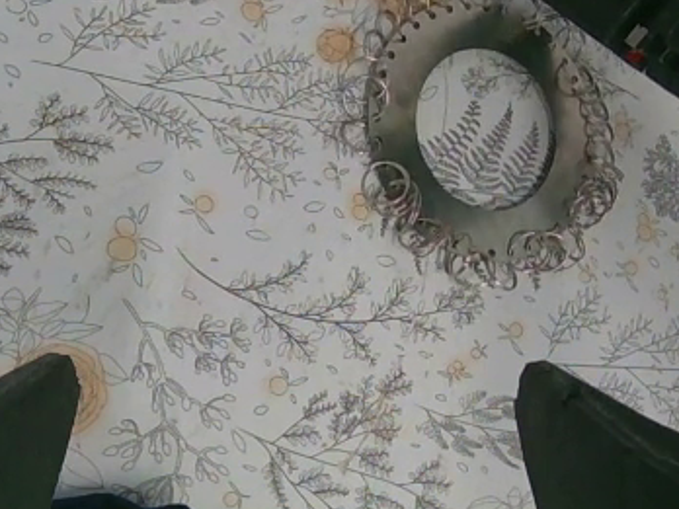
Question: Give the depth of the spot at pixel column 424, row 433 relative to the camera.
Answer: 37.6 centimeters

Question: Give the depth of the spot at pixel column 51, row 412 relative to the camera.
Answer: 13.3 centimeters

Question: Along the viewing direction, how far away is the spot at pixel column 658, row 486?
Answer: 9.2 centimeters

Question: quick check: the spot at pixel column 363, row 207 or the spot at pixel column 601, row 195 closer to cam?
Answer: the spot at pixel column 363, row 207

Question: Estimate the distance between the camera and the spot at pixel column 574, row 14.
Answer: 38.0 centimeters

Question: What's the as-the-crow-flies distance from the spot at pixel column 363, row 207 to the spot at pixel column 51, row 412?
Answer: 25.7 centimeters

